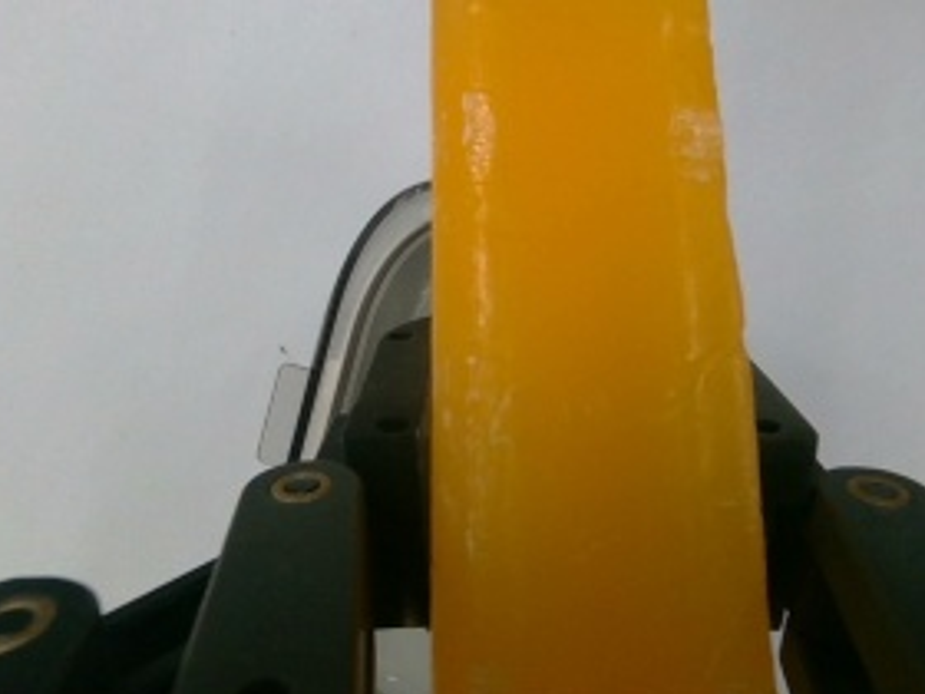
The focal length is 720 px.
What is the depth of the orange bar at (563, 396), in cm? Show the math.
True span ≈ 3.3 cm
Edges: (434, 396), (751, 396)
Span in pixels = 751 - 434 = 317 px
Distance = focal length × true span / span in pixels = 720 × 3.3 / 317 = 7.5 cm
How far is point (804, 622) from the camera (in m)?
0.078
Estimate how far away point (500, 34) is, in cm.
8.1
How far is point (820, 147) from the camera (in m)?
0.212
